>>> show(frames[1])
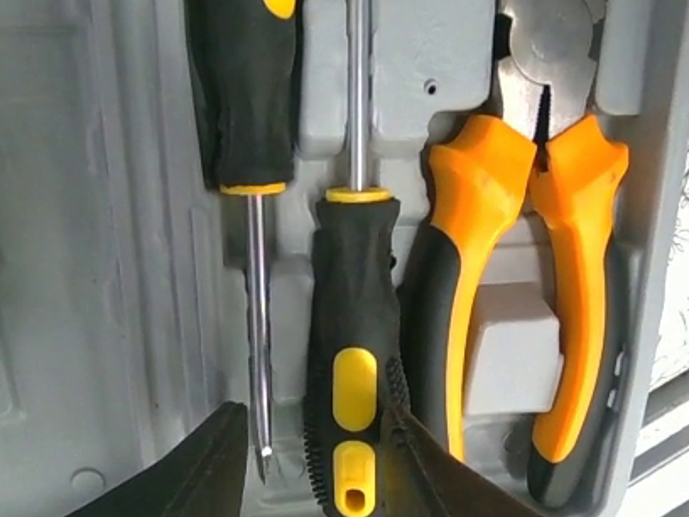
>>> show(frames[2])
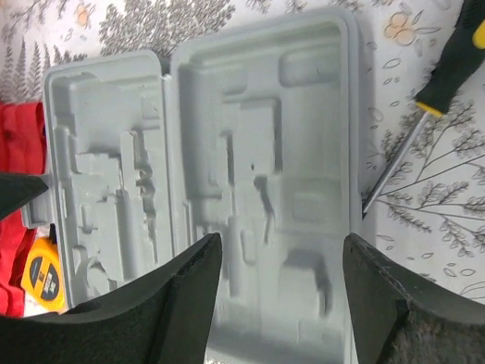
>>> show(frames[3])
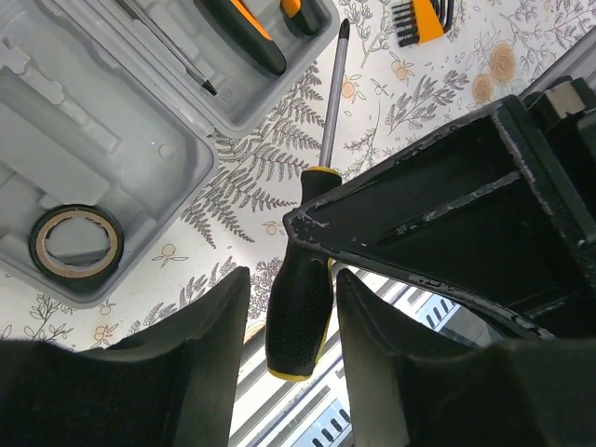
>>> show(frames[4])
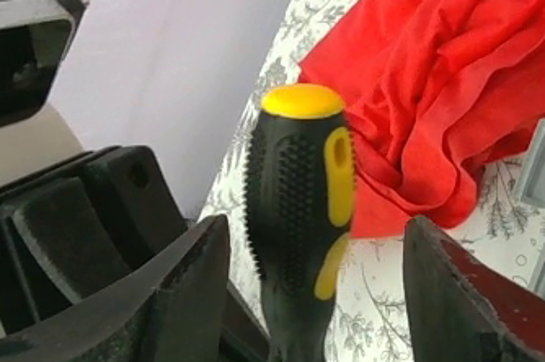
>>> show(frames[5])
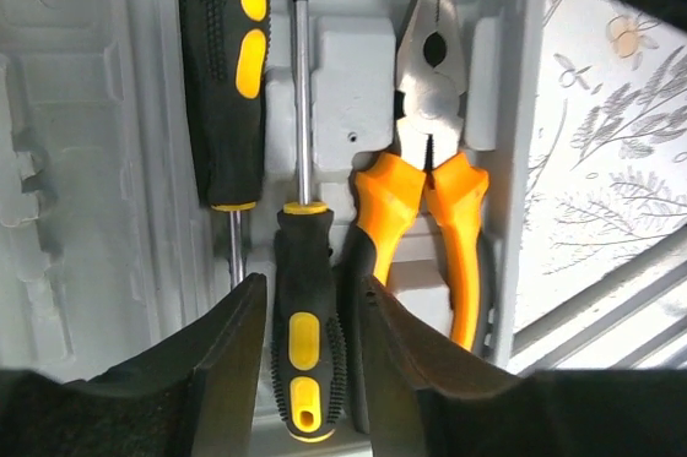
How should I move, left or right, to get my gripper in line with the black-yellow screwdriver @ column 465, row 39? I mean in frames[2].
right

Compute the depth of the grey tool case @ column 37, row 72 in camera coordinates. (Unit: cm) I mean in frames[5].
roughly 14.4 centimetres

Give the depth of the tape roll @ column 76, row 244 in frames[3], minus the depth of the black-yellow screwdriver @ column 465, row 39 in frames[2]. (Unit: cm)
3.8 centimetres

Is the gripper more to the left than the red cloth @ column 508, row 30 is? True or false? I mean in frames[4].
true

